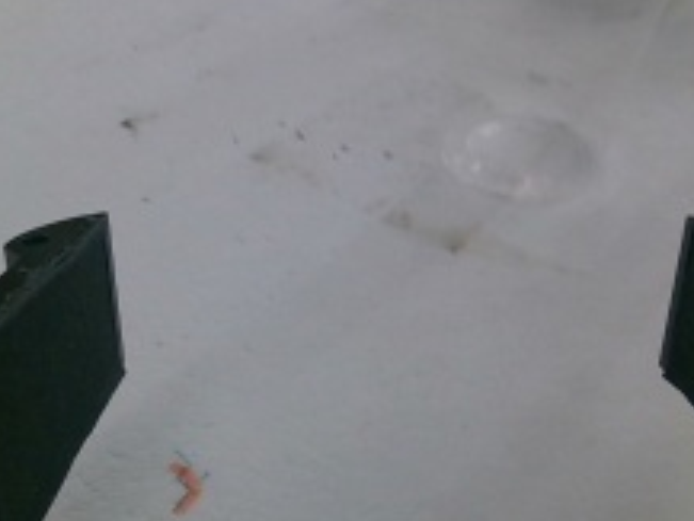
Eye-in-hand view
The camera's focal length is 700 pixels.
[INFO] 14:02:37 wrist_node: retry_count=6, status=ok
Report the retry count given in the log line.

6

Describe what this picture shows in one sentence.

A blurry view of a pale, marked surface with a clear round object on it, a small orange-red mark or scrap near the bottom, and dark gripper jaws at the left and right edges.

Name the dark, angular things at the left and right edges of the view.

Gripper fingers

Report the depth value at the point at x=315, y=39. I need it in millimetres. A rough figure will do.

277

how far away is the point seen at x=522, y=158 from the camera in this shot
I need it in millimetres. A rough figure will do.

217

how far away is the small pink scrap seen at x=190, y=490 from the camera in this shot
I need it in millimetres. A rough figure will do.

136

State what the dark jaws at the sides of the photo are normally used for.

Gripping and picking up objects

